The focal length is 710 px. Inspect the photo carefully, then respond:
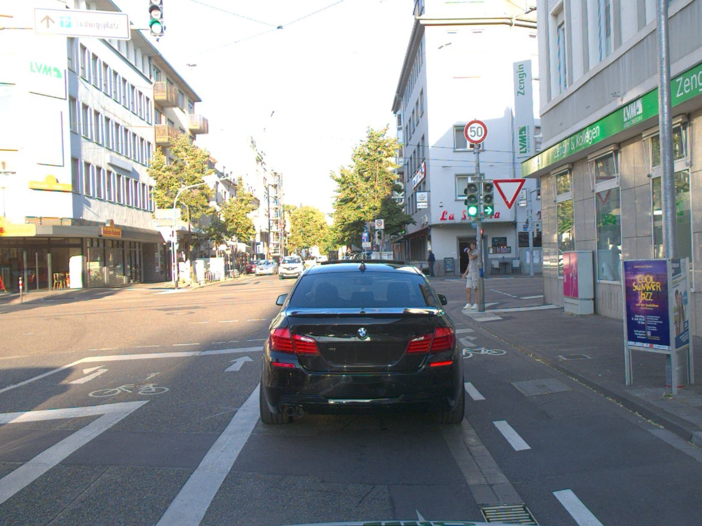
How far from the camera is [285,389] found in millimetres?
5689

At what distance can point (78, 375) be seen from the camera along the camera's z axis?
9.77 m

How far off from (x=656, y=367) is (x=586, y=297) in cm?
687

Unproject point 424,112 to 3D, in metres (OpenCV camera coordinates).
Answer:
(5.09, -9.83, 48.48)

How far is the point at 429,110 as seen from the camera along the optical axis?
4662 centimetres

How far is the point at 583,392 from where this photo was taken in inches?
292

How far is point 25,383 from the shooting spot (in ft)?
29.8

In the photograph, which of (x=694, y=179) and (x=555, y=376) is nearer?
(x=555, y=376)

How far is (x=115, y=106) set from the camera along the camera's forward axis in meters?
44.8

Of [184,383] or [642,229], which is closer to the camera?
[184,383]

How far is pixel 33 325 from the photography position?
1777 centimetres

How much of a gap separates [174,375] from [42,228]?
27.1 m

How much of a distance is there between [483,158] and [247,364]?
126ft

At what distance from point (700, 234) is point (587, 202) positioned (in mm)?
5050

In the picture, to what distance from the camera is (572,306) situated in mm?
15675

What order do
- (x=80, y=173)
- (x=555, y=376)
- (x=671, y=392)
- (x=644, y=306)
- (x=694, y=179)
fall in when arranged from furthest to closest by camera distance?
(x=80, y=173), (x=694, y=179), (x=555, y=376), (x=644, y=306), (x=671, y=392)

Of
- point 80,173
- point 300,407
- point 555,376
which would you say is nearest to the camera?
point 300,407

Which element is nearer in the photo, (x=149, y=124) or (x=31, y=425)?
(x=31, y=425)

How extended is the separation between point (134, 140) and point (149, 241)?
6.68 metres

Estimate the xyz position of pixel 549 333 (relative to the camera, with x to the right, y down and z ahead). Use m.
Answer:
(3.44, 1.17, 12.10)

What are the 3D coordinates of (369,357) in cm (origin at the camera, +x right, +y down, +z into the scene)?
(15, 74, 581)

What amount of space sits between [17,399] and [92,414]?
1.31 m

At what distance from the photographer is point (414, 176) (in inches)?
2267
